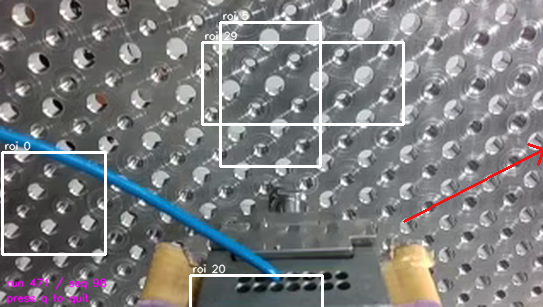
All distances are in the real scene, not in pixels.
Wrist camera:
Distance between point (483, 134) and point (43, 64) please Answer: About 20.0 centimeters
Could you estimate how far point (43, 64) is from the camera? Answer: About 22.7 centimeters
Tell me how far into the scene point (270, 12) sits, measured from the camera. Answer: About 21.8 centimeters
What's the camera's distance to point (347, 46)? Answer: About 22.3 centimeters
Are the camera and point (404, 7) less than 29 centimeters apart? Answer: Yes
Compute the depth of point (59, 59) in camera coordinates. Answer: About 22.6 centimeters
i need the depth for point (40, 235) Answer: About 26.1 centimeters
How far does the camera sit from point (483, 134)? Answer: About 23.9 centimeters
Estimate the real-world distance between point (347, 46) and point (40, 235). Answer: About 17.7 centimeters
